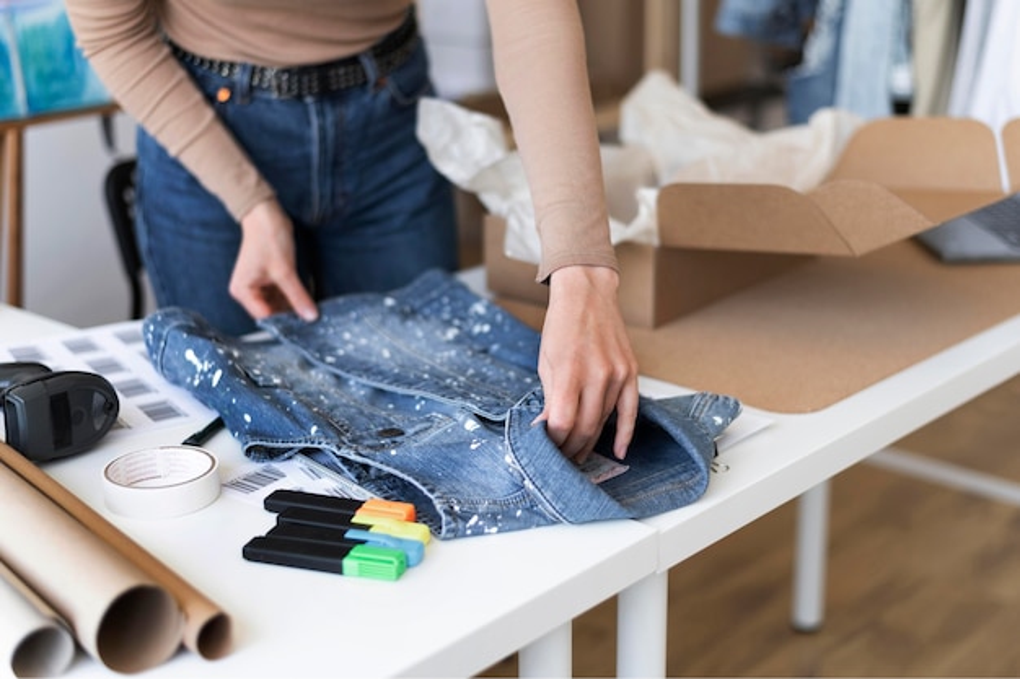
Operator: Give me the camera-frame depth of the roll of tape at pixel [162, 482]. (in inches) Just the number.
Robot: 67.3
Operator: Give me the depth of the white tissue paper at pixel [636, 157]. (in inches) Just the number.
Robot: 94.7
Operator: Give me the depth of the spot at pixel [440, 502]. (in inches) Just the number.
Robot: 65.4
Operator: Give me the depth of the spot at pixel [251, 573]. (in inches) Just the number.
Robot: 62.8
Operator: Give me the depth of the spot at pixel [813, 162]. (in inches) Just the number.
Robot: 93.9
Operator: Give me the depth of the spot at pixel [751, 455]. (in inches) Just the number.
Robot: 71.3
